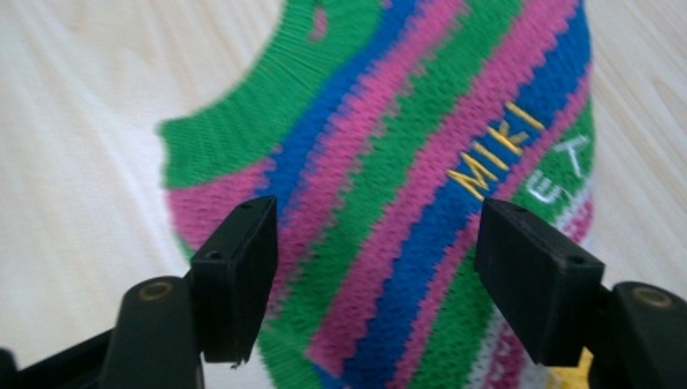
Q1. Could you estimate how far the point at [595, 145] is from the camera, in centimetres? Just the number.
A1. 12.7

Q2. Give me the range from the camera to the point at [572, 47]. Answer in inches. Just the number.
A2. 5.2

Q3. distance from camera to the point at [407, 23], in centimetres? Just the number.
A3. 13.8

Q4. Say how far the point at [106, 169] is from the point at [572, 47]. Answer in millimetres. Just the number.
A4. 189

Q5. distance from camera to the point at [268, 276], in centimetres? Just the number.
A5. 9.3

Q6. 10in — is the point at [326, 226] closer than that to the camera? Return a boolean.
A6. true

